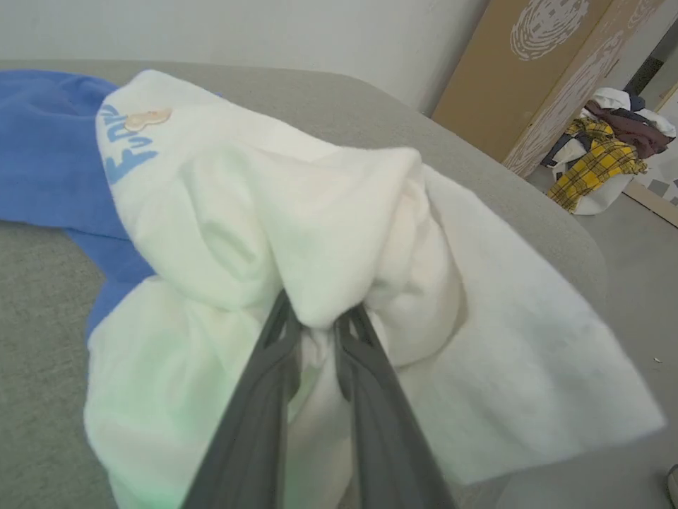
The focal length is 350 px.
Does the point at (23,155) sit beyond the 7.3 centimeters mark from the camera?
Yes.

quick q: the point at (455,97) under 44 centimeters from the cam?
No.

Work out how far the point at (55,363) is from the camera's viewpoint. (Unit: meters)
0.121 meters.

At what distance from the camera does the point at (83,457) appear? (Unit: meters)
0.109 meters.

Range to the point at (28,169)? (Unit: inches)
6.4 inches.

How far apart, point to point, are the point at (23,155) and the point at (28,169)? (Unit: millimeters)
11 millimeters.

